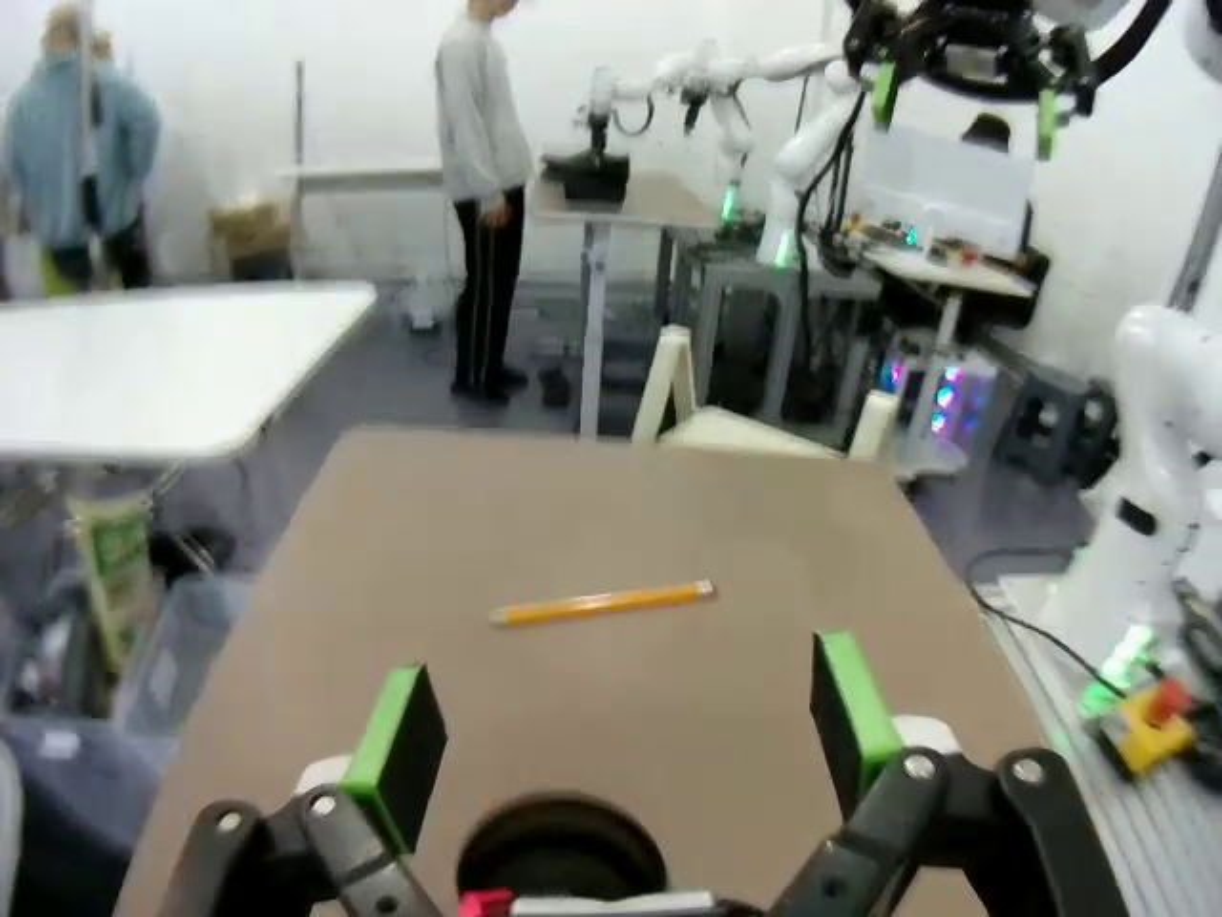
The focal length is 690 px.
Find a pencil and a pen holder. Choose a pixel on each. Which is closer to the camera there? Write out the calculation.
Pencil: pixel (602, 606), depth ≈ 51.5 cm
Pen holder: pixel (562, 849), depth ≈ 27.1 cm
Compare the depths: 27.1 < 51.5
Answer: pen holder
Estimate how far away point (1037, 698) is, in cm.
62.3
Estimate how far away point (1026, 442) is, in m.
2.653
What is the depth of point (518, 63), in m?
3.274
